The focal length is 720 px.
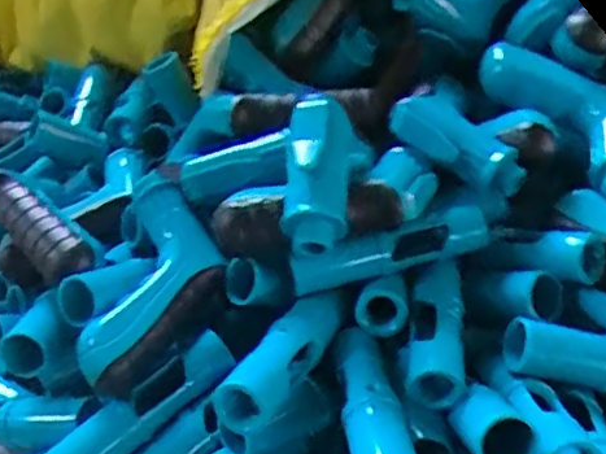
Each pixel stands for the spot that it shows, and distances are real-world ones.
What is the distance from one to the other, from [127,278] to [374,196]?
156 millimetres

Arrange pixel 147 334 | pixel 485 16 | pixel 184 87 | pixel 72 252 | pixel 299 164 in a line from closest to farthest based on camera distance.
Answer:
pixel 299 164 → pixel 147 334 → pixel 72 252 → pixel 485 16 → pixel 184 87

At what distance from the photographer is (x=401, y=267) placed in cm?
42.7

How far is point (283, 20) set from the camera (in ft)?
1.73

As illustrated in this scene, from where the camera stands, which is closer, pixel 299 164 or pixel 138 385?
pixel 299 164

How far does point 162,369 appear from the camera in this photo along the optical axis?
0.41 meters

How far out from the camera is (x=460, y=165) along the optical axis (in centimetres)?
43.7

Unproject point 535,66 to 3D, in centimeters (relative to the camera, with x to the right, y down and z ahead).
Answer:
(15.4, -10.7, 48.0)

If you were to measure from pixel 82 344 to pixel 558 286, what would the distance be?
10.70 inches

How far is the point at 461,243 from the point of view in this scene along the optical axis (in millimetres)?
430

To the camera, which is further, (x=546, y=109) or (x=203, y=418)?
(x=546, y=109)

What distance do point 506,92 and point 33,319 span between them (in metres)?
0.34

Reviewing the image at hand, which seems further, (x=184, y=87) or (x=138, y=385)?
(x=184, y=87)

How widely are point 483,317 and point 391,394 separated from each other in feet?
0.36

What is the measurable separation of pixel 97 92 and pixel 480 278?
15.89 inches

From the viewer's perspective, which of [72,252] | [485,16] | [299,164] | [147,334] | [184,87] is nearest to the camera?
[299,164]

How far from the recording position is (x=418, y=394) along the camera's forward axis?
37.0cm

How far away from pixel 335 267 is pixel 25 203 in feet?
0.67

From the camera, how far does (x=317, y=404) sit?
40.1 cm

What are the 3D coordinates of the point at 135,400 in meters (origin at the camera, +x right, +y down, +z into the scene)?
(-0.094, 0.097, 0.404)

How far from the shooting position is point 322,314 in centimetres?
41.0

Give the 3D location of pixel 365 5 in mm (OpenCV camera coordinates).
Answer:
(46, -163, 531)

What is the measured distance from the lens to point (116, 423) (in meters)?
0.40
